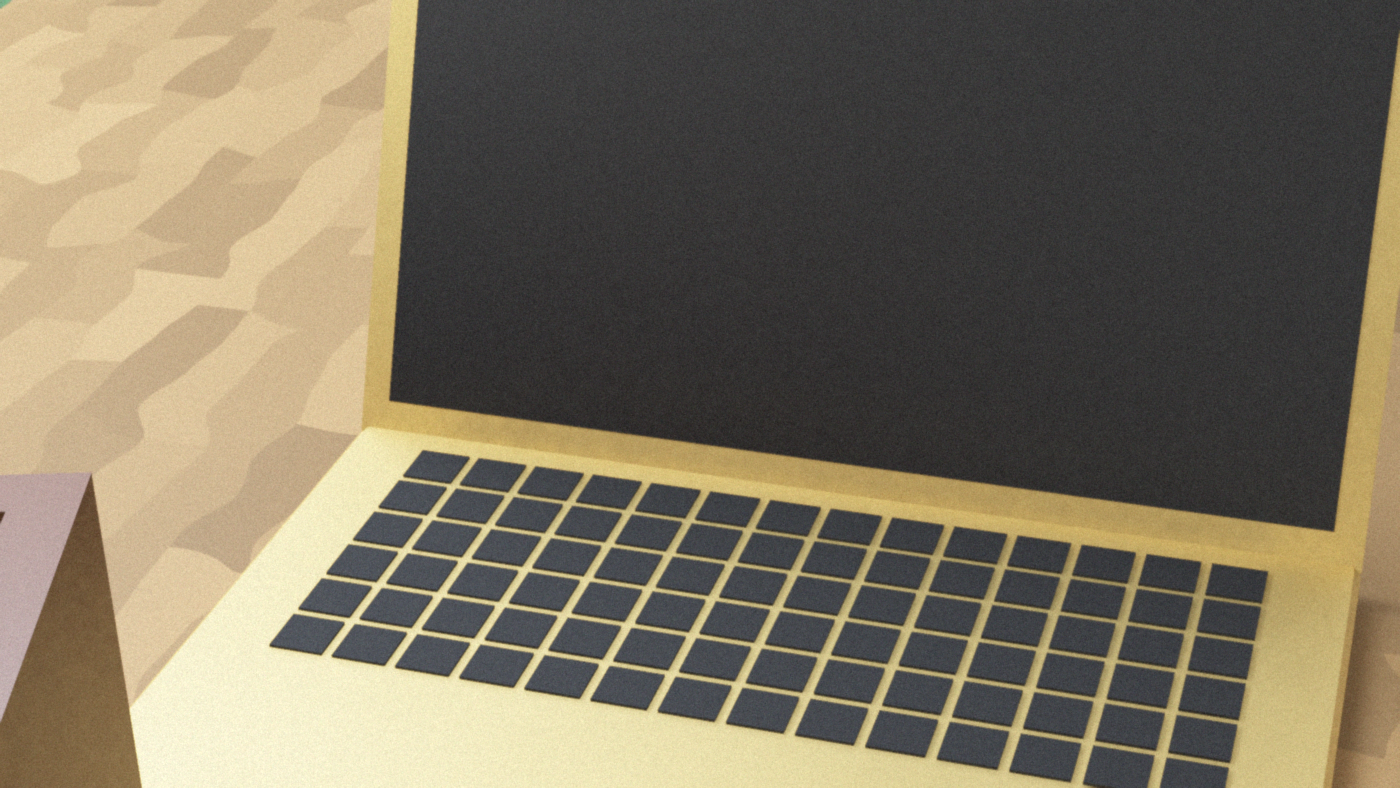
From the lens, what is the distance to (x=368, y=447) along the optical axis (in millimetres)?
795

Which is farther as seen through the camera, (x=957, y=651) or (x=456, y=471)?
(x=456, y=471)

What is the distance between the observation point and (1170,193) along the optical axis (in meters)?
0.725

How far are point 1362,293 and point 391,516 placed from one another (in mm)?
293

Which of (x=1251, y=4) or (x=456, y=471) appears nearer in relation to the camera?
(x=1251, y=4)

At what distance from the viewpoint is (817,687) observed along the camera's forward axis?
0.675 metres

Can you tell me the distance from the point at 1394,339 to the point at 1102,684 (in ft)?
0.833

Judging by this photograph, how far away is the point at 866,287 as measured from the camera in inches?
29.69

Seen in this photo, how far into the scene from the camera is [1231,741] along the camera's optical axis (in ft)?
2.136

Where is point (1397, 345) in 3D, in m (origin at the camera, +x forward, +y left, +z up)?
(0.866, -0.241, 0.017)

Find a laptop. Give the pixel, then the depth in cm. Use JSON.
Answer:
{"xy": [838, 407], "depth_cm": 76.1}

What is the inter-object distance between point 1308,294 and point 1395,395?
0.439 feet

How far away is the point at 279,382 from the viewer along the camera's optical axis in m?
0.858

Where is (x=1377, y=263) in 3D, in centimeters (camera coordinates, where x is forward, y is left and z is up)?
(71.2, -19.3, 3.7)

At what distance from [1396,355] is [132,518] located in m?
0.427

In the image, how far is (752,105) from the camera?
29.82 inches

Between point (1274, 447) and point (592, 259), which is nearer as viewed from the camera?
point (1274, 447)

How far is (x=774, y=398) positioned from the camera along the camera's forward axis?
0.766 meters
